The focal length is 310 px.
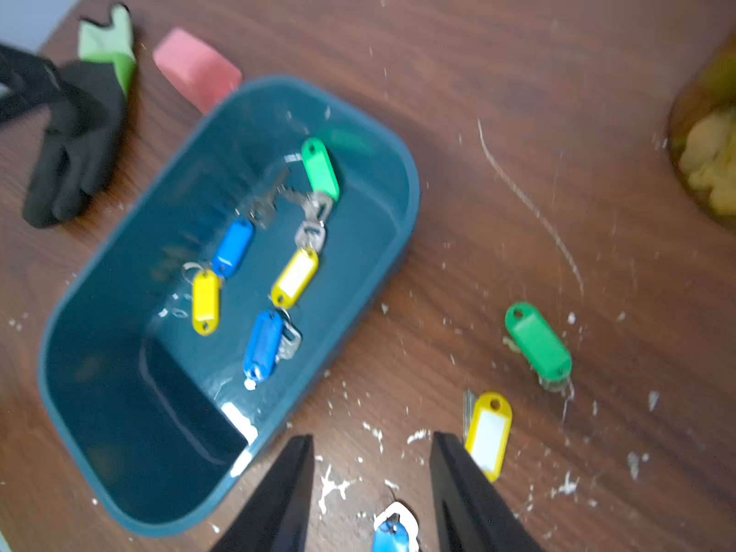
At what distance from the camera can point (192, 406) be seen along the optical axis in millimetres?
230

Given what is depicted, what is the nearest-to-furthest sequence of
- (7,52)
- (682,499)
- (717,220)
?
(7,52) < (682,499) < (717,220)

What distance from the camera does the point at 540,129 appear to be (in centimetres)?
23.9

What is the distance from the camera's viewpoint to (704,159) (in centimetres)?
19.5

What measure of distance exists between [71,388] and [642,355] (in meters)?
0.356

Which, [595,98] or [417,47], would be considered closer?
[595,98]

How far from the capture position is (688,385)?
0.180 metres

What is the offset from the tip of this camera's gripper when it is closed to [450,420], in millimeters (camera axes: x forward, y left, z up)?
(102, -54, -35)

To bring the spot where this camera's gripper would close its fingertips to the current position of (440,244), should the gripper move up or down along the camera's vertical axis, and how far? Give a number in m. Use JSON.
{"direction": "up", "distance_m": 0.072}

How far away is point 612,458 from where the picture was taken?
0.584 ft

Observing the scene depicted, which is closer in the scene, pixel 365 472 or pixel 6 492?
pixel 365 472

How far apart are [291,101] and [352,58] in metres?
0.118

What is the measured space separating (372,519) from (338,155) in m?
0.235

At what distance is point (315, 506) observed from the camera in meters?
0.198

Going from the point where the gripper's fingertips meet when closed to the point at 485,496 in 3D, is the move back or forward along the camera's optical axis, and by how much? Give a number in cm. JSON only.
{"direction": "back", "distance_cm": 2.7}

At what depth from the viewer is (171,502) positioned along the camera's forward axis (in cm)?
16.8

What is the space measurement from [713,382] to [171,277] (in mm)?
370

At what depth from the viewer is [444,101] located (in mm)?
263

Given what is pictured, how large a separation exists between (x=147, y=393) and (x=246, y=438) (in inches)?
3.40

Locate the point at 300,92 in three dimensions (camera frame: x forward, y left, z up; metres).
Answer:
(0.205, 0.045, 0.114)

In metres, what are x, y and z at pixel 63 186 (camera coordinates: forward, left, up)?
(0.303, 0.306, 0.083)

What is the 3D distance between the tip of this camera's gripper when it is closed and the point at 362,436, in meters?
0.120

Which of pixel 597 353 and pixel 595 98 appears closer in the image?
pixel 597 353

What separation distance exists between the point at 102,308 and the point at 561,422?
315 millimetres

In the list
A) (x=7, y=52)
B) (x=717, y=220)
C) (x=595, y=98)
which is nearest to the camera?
(x=7, y=52)

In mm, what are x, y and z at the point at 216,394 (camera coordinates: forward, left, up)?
(229, 114, -84)

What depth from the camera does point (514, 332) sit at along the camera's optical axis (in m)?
0.200
